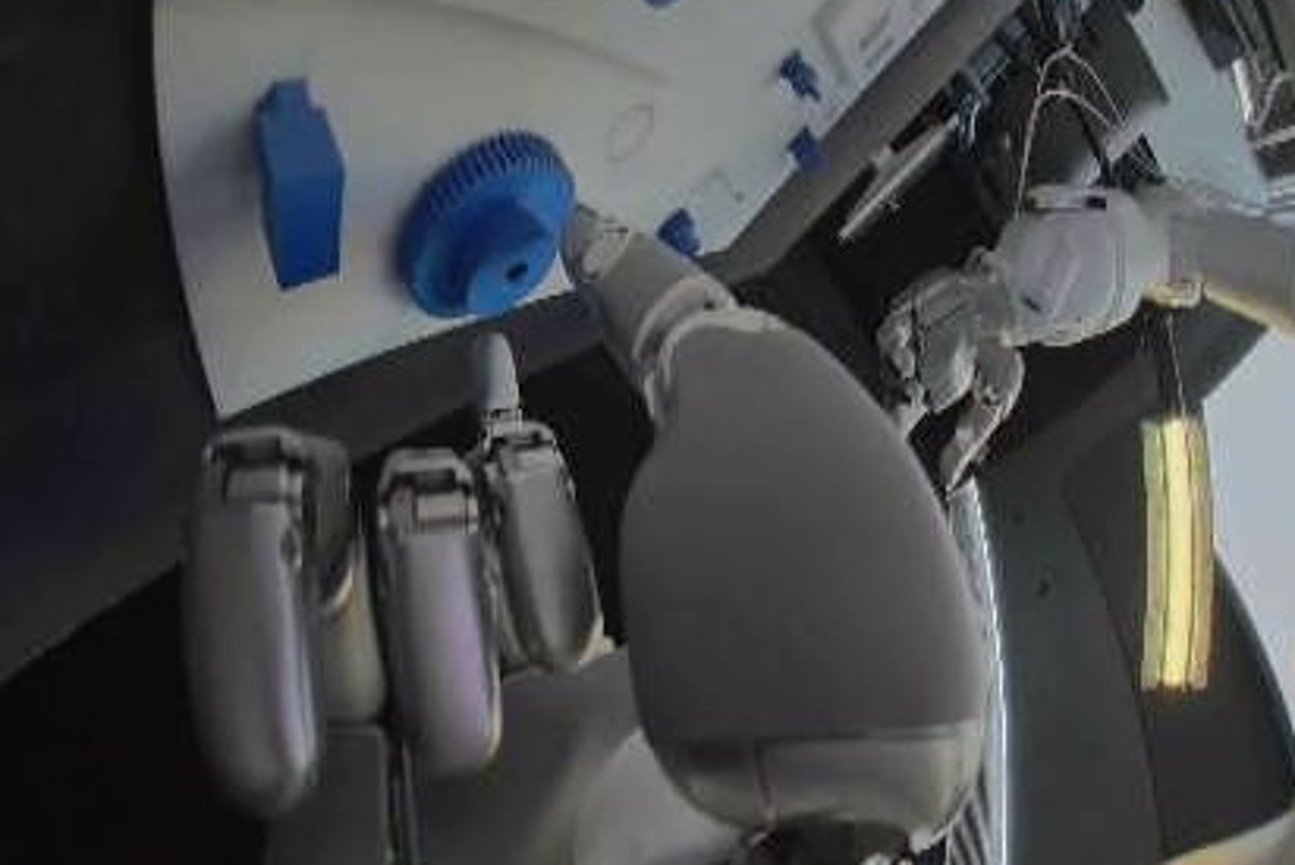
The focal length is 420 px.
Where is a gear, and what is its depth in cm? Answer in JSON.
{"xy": [488, 221], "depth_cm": 11.0}
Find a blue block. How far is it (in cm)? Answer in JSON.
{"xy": [300, 177], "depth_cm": 4.9}
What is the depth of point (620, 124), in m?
0.14
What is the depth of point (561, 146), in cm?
12.9
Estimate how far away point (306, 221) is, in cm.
5.6
